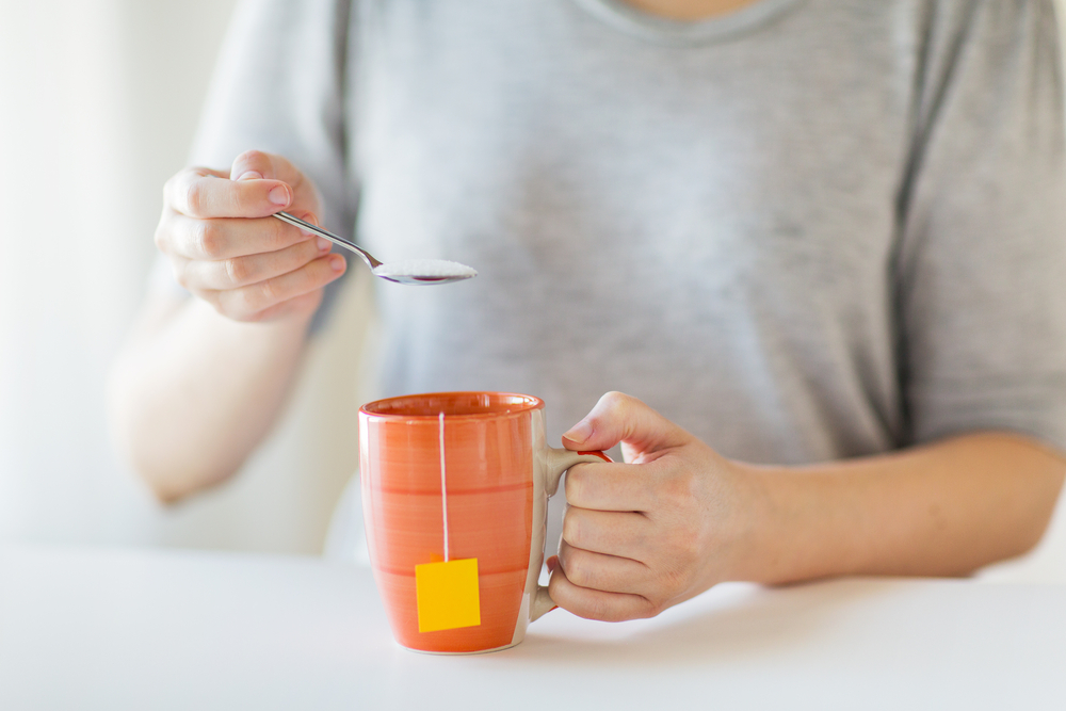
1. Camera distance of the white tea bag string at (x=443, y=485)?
554 mm.
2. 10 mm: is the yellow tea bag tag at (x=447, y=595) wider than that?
Yes.
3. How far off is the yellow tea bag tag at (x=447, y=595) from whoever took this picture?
565 mm.
